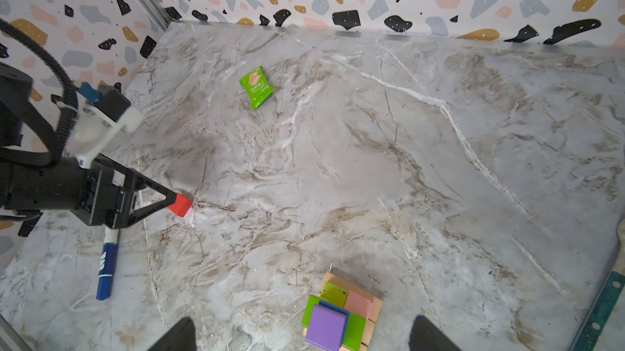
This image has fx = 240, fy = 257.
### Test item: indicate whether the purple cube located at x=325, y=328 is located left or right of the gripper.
Right.

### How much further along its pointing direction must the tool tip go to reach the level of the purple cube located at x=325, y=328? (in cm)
7.6 cm.

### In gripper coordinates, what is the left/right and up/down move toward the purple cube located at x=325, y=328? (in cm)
2.1 cm to the right, then 10.7 cm down.

